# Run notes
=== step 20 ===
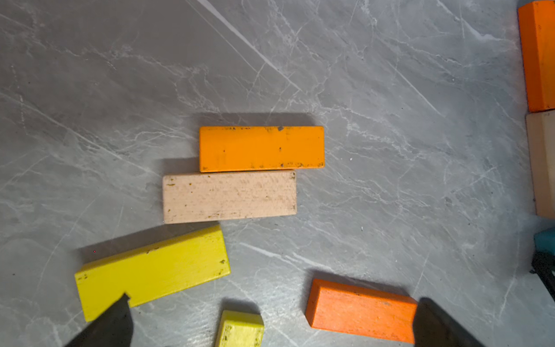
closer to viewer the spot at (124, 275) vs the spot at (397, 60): the spot at (124, 275)
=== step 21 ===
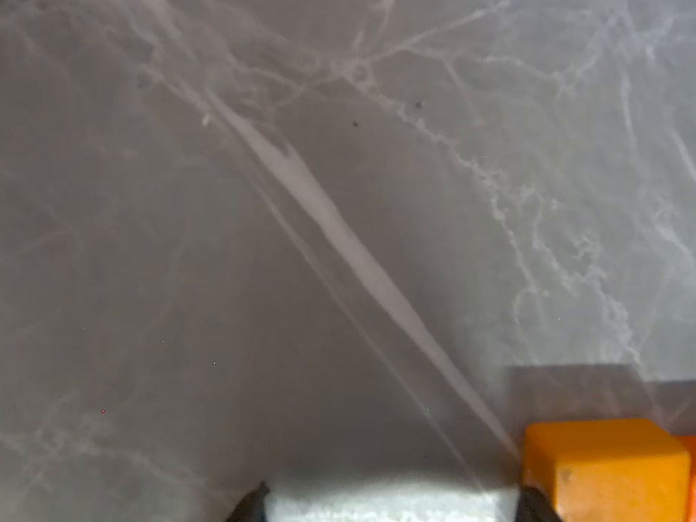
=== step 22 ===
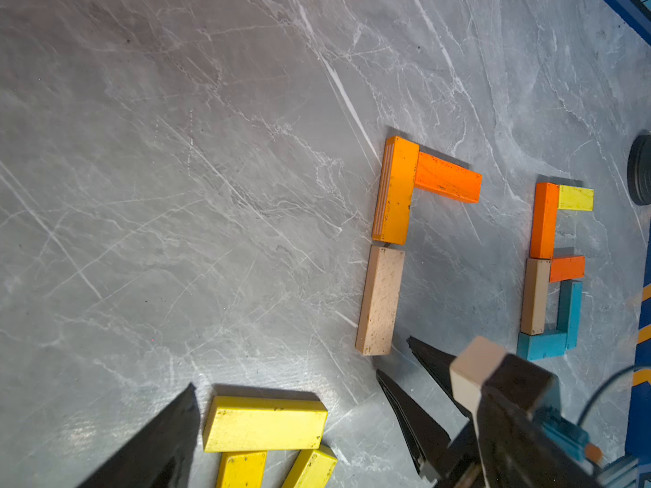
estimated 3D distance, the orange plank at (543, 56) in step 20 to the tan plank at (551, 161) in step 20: 8.7 cm
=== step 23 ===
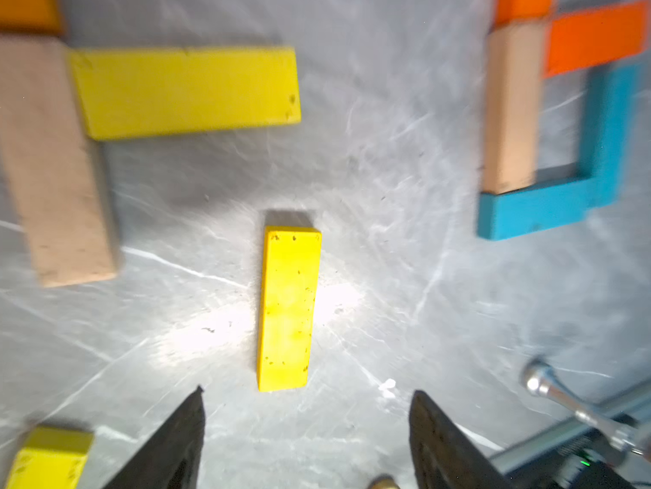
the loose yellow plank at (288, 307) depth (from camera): 15.9 cm
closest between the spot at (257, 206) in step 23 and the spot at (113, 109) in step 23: the spot at (113, 109) in step 23
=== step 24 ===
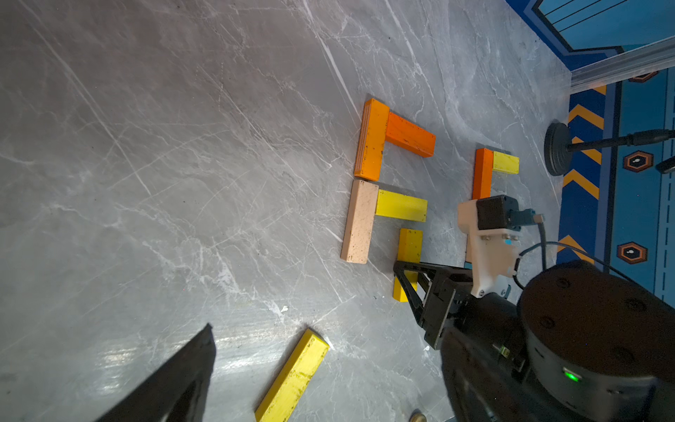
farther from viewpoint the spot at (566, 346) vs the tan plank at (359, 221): the tan plank at (359, 221)
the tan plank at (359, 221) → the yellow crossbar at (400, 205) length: 6.6 cm
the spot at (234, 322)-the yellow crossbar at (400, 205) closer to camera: the spot at (234, 322)
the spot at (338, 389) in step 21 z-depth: 9.6 cm
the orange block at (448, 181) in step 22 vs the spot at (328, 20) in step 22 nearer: the spot at (328, 20) in step 22
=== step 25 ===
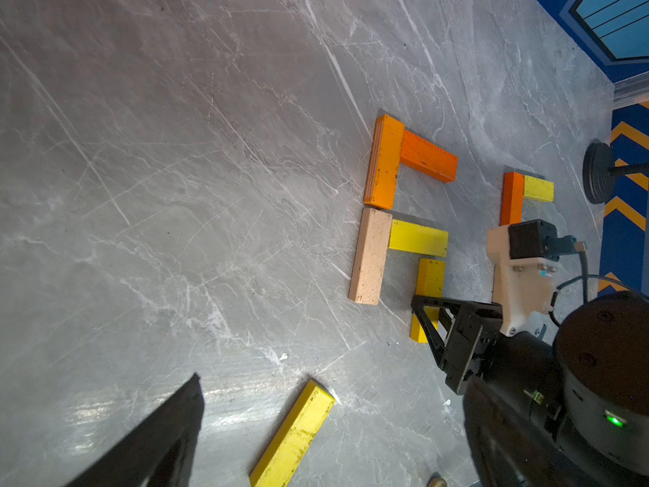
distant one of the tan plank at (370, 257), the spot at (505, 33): the spot at (505, 33)
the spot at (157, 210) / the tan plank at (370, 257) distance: 18.2 cm
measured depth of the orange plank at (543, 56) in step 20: 25.1 cm
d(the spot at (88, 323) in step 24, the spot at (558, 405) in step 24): 33.2 cm
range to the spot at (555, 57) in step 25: 44.6 cm
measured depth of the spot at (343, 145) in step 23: 16.0 cm
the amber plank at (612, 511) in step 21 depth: 8.9 cm
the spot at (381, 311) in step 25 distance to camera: 29.6 cm
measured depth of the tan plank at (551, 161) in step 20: 26.0 cm
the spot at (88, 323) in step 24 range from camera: 17.2 cm
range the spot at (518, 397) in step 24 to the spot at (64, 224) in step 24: 25.9 cm
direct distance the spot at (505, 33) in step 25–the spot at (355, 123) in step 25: 30.8 cm
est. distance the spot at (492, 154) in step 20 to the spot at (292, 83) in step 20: 19.1 cm
